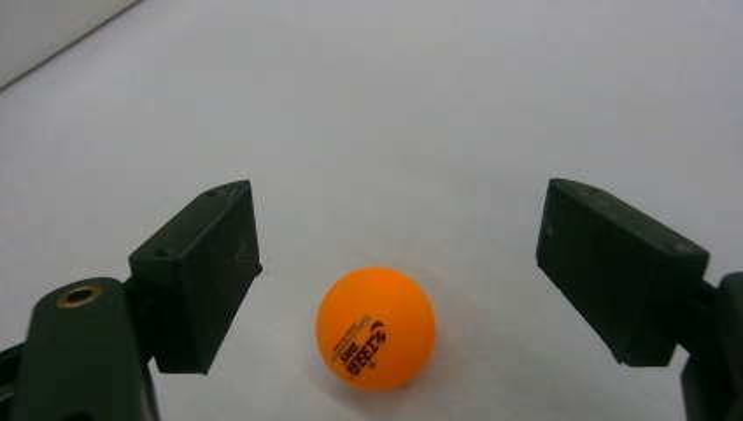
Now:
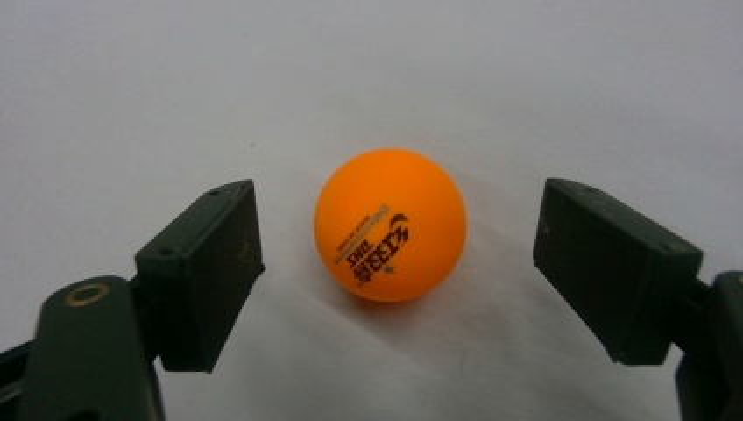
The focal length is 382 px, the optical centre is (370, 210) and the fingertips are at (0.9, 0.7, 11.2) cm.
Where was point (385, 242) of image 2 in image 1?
[368, 343]
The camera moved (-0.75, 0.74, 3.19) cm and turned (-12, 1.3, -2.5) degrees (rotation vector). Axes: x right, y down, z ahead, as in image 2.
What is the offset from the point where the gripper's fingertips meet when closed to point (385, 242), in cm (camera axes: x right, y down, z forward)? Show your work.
In image 1: (368, 343)
Lens distortion: small
Corrected for the turn = (368, 343) rotated by (12, -1.3, 2.5) degrees = (356, 258)
Disparity in x = 356 - 385 = -29 px
Pixels from centre = 356 - 370 = -14 px
Depth = (focal length × move right - pixels from centre × move ahead) / disparity = (382 × (-0.75) - (-14) × 3.19) / (-29) = (-286.5 - (-44.66)) / (-29) = -241.84 / (-29) = 8.3 cm
Right of the camera = (x - centre x) × depth / focal length = (385 - 370) × 8.3 / 382 = 0.3 cm
Down from the camera = (y - centre y) × depth / focal length = (242 - 210) × 8.3 / 382 = 0.7 cm
From the fingertips = (right, down, depth) - fingertips = (0.3, 0.7, 8.3) - (0.9, 0.7, 11.2) = (-0.6, 0.0, -2.9) cm
Is that point where the fingertips would close? maybe
